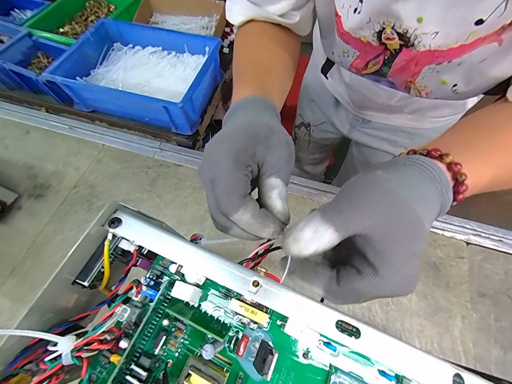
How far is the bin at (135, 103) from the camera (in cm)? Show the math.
Edges: (54, 61), (210, 97)
Real span ~ 35.7 cm
Span in pixels = sqrt((210 - 54)**2 + (97 - 61)**2) = 160 px
Focal length ~ 220 px
Depth = focal length * real span / span in pixels = 220 * 35.7 / 160 = 49.1 cm
